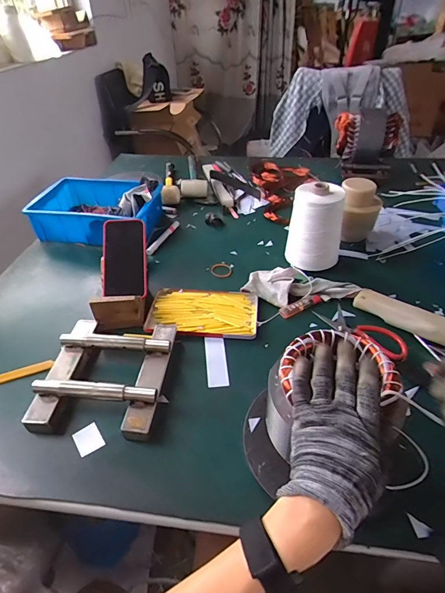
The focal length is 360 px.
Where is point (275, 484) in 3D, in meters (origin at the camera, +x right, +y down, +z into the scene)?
(0.064, 0.224, 0.431)

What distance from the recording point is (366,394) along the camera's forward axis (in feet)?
1.083

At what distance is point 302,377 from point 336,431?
0.199ft

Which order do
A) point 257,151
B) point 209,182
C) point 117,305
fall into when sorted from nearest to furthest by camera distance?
1. point 117,305
2. point 209,182
3. point 257,151

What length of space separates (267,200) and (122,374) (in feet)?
2.146

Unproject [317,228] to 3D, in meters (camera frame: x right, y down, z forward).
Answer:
(0.186, -0.135, 0.711)

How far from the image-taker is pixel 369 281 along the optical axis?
2.607 ft

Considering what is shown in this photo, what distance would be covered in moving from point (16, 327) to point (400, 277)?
2.540 ft

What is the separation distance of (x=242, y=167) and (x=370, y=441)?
3.367ft

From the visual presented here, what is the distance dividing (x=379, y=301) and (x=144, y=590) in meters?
0.916

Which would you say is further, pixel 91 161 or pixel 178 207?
pixel 91 161

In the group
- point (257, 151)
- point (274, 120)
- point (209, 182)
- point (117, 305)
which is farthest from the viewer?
point (257, 151)

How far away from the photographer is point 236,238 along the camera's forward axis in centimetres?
86.5

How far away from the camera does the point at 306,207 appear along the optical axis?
0.700m

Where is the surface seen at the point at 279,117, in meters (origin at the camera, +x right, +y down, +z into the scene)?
(0.262, -0.815, 1.650)

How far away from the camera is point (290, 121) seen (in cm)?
161.9

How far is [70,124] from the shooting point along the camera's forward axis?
161.5cm

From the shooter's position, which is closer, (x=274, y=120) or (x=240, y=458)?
(x=240, y=458)

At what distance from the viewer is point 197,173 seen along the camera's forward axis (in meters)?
1.121

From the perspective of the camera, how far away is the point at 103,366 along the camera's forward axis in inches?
23.06

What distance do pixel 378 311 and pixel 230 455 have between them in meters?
0.371

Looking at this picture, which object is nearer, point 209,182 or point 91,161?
point 209,182

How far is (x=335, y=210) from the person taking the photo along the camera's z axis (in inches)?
26.85
